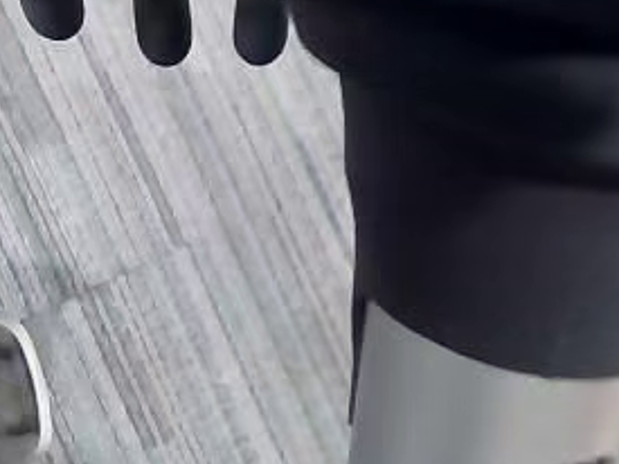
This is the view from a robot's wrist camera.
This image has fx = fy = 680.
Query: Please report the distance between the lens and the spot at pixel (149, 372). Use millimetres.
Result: 470 mm
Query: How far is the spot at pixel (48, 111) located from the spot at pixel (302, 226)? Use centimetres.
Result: 21.0 cm
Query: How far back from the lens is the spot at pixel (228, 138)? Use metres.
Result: 0.520 m
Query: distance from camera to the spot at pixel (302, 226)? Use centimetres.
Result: 54.4 cm
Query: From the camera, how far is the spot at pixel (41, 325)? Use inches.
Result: 17.2 in
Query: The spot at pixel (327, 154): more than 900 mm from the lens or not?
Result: no
